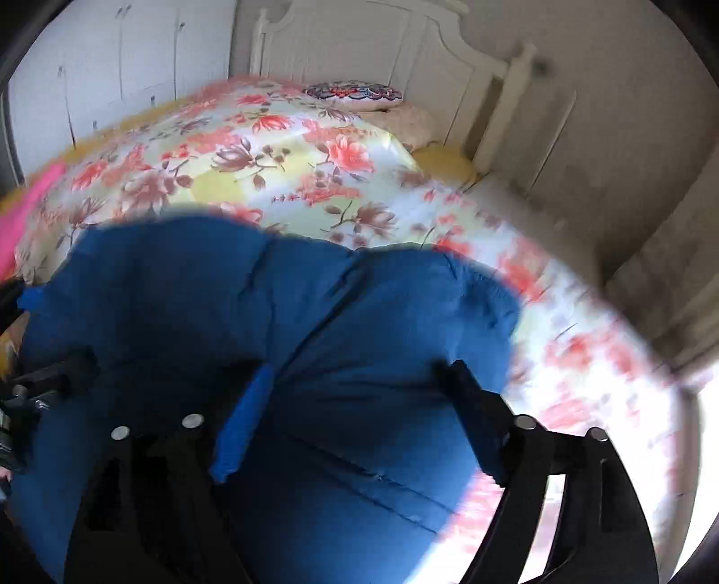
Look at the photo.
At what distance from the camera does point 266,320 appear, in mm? 120 millimetres
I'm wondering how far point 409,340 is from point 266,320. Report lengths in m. 0.065 metres
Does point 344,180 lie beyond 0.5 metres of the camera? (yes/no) No
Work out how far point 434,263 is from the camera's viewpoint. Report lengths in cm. 15.6 centimetres
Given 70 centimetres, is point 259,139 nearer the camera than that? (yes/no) Yes
